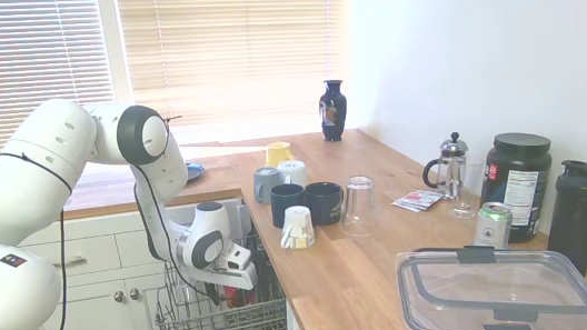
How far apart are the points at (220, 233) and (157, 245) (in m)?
0.16
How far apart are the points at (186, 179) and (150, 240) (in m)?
0.24
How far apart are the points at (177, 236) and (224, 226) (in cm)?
12.3
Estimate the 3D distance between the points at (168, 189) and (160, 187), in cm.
1.6
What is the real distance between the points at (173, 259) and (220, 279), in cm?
19.6
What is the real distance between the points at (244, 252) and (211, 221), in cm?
14.8
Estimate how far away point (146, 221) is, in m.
1.02
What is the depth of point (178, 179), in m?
0.89
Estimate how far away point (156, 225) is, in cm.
103.4
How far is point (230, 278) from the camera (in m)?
1.19
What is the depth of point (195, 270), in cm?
122.9
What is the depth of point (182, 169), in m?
0.89
